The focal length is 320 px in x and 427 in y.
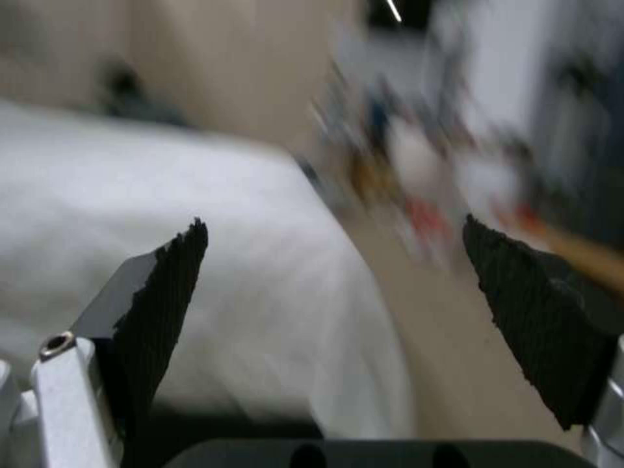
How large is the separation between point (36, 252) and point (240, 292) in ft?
0.84

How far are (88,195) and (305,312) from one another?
317 millimetres

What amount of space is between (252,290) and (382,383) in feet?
0.87

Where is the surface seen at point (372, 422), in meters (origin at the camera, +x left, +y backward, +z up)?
(-0.102, -0.517, -0.233)

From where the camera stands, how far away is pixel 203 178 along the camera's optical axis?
1.604ft

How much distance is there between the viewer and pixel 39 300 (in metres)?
0.41

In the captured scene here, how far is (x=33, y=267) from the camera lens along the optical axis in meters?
0.40

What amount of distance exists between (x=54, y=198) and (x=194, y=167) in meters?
0.19

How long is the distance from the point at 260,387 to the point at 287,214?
19.9cm

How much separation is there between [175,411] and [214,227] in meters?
0.22

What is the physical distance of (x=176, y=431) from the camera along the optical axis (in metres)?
0.48

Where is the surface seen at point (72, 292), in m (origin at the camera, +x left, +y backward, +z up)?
(0.312, -0.414, -0.057)

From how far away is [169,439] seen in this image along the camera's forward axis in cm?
48.4

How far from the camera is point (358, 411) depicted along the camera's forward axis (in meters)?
0.49

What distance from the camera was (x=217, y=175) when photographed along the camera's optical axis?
20.10 inches

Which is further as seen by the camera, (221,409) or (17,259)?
(221,409)

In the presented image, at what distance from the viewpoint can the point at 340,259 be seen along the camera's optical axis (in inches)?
19.36

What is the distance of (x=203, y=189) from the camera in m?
0.47

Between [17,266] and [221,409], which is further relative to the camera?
[221,409]

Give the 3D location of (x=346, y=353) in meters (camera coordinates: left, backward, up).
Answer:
(-0.057, -0.494, -0.141)
